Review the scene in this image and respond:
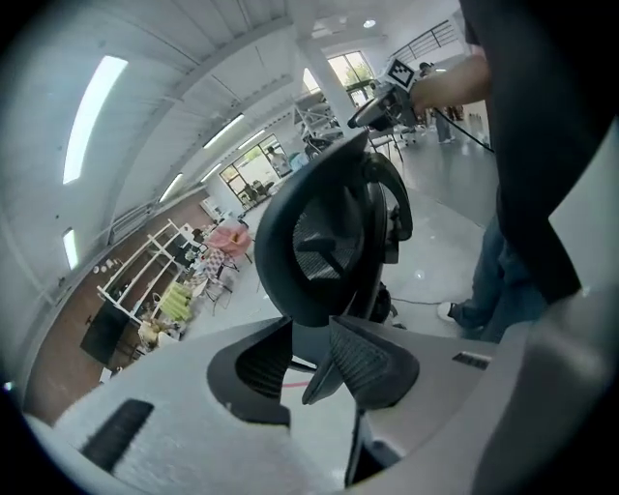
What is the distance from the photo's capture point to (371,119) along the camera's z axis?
268 millimetres

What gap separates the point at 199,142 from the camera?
268.6 cm

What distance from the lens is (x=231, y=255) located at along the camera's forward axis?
265.4 centimetres

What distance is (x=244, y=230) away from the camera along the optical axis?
2984 mm

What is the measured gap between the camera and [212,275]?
6.797ft

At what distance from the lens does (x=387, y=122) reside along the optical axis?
296 millimetres

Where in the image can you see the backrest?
[329,233]

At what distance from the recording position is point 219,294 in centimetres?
248.1
